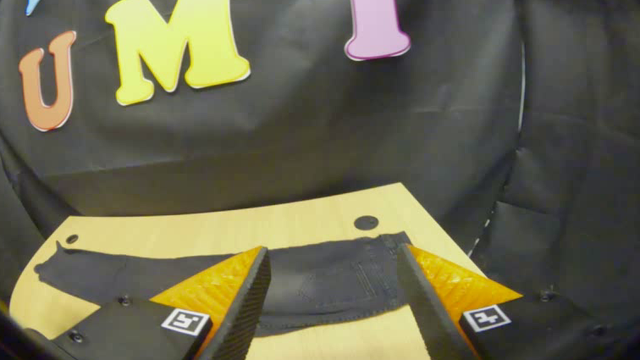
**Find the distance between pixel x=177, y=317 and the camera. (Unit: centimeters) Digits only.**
7.3

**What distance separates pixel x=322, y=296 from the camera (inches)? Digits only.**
15.6

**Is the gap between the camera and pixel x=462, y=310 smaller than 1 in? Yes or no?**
No

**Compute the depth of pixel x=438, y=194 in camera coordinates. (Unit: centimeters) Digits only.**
73.1

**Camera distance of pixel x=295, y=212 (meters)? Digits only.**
0.656

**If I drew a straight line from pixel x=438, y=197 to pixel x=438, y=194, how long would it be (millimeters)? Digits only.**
13

